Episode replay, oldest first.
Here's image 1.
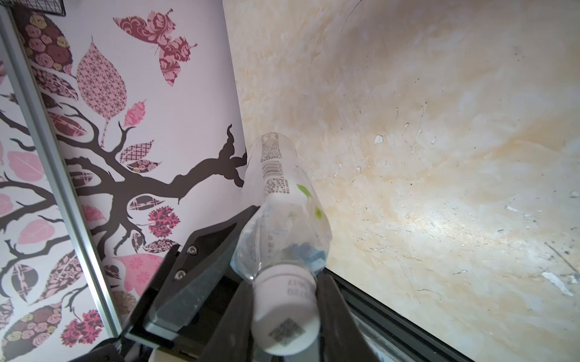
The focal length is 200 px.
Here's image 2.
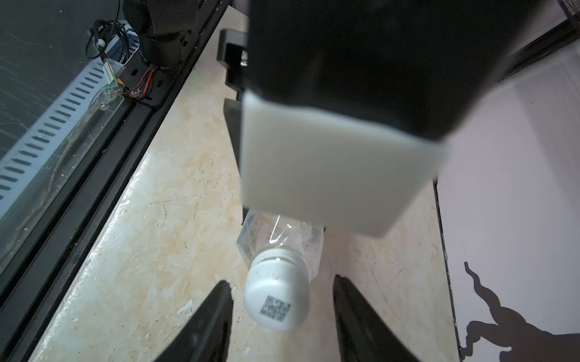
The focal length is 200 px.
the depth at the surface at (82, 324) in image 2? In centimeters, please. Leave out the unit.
23.4
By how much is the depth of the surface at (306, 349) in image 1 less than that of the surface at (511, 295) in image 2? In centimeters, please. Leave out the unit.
35.4
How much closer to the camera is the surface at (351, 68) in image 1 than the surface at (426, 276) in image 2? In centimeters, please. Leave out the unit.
17.1
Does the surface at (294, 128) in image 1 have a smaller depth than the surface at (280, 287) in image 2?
no
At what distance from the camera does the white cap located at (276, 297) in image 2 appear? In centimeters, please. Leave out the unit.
9.0
